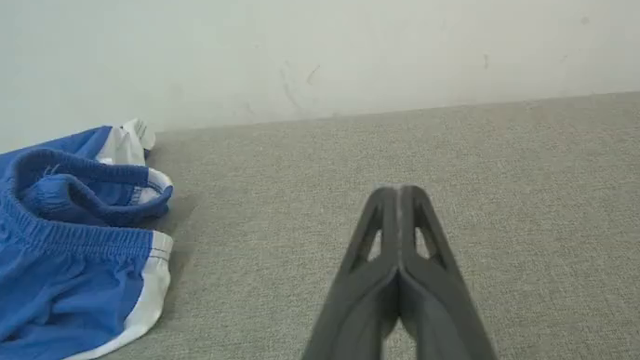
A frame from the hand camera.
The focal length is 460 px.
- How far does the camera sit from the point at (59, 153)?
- 33.6 cm.
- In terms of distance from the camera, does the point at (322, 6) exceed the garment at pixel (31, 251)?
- Yes.
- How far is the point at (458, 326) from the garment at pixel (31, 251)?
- 27.3 cm.
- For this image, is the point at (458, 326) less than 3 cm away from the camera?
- No.
